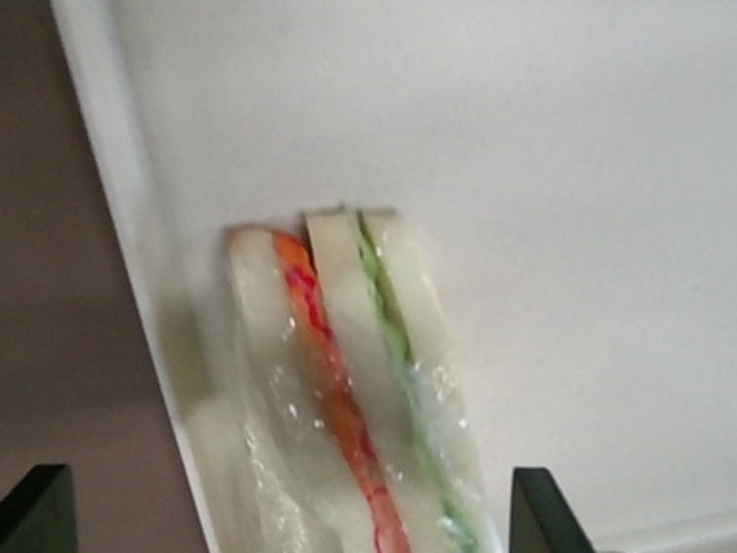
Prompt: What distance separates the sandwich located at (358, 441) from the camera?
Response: 17.6cm

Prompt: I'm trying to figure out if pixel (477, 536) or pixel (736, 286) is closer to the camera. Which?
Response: Pixel (477, 536)

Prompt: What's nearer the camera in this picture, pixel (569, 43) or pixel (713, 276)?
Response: Pixel (569, 43)

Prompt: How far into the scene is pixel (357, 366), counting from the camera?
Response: 18.2cm

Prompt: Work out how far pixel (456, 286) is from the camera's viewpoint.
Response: 21.4cm

